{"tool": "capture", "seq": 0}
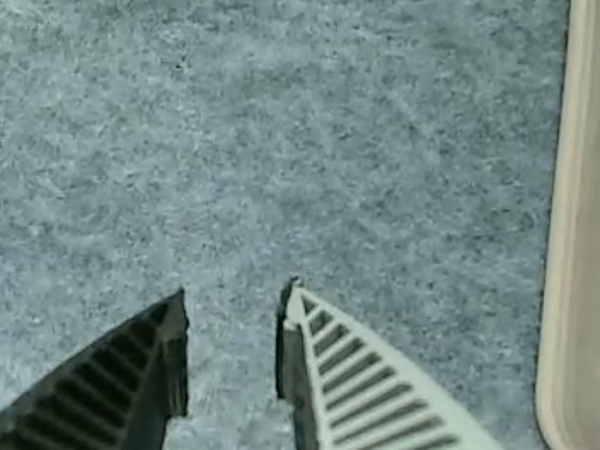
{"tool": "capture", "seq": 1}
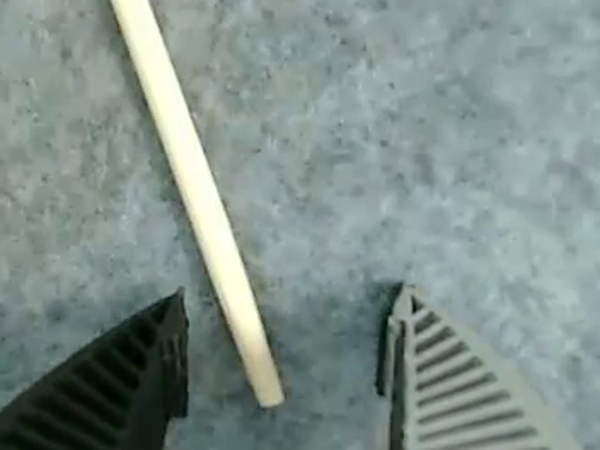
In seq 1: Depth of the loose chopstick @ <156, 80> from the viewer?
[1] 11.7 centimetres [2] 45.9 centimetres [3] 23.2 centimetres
1
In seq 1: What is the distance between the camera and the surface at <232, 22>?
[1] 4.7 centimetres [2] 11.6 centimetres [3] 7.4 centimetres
2
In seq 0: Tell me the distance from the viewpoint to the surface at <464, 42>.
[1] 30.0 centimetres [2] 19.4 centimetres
2
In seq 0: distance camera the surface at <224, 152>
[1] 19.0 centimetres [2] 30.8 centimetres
1
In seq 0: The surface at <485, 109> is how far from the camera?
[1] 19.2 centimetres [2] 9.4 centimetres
1
